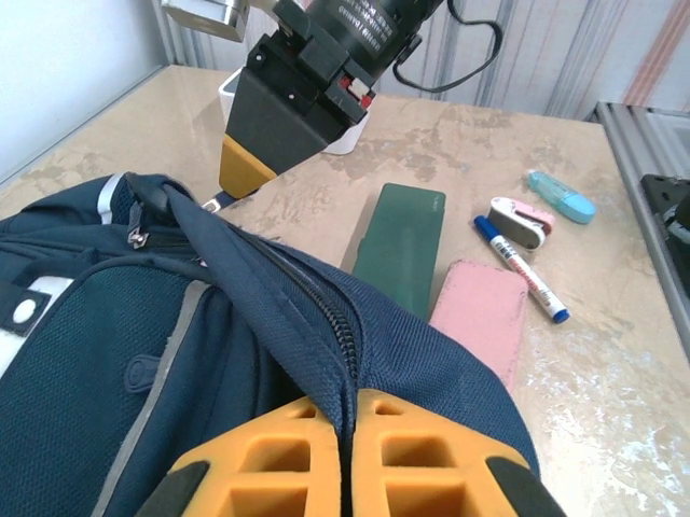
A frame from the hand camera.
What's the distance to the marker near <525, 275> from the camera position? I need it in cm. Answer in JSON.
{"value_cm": 38.5}
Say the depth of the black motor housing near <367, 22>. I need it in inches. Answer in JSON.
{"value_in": 8.7}
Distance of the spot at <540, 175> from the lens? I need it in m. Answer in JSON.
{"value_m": 0.494}
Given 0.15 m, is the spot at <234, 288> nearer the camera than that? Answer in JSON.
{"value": true}
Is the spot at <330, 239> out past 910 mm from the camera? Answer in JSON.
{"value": false}
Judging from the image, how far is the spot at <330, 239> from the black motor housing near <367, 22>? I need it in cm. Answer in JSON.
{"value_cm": 23.5}
